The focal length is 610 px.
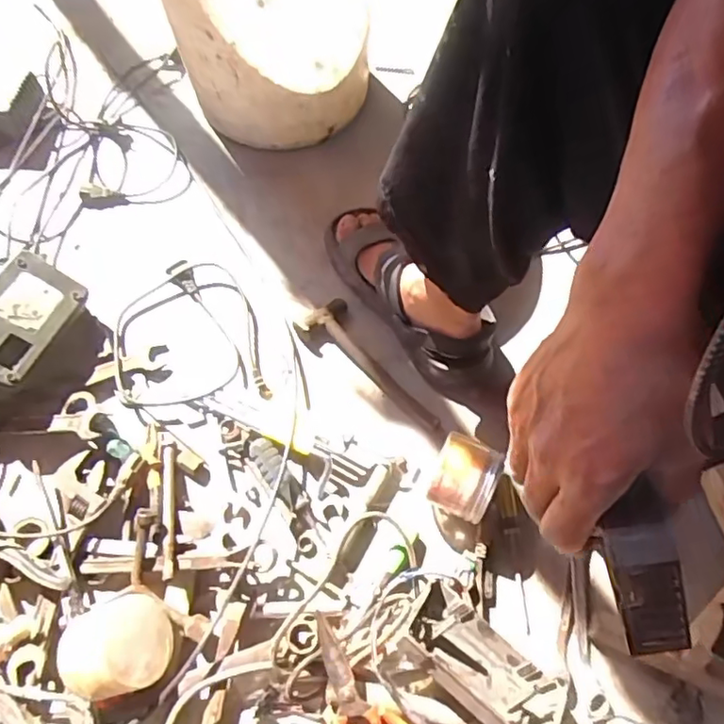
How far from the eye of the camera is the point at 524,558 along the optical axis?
0.67 meters

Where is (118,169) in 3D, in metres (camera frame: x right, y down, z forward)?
(-0.353, -0.279, 0.885)

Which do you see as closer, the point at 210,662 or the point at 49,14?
the point at 210,662

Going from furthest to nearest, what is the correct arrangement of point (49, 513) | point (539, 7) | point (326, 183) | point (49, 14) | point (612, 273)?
point (49, 14), point (326, 183), point (49, 513), point (539, 7), point (612, 273)

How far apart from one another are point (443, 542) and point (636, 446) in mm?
427

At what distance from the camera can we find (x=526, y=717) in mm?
572

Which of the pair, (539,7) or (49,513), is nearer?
(539,7)

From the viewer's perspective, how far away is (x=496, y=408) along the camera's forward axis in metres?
0.74

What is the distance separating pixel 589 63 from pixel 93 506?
0.62 metres

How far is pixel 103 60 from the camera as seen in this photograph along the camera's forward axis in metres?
1.00

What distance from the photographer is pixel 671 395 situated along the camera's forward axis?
0.924 feet

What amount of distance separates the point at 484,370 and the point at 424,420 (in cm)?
9.4

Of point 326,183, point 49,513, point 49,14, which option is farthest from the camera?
point 49,14

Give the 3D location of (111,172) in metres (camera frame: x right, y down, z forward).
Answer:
(-0.360, -0.272, 0.880)

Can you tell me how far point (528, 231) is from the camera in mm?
516

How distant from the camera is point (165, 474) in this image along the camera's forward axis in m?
0.69

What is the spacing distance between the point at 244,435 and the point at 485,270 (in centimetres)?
33.1

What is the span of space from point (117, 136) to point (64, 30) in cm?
26.3

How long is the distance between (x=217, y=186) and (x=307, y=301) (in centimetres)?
23.5

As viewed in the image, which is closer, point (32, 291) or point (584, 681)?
point (584, 681)

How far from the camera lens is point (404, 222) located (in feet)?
1.97

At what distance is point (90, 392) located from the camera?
2.413ft

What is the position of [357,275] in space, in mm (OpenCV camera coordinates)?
(-5, -109, 771)
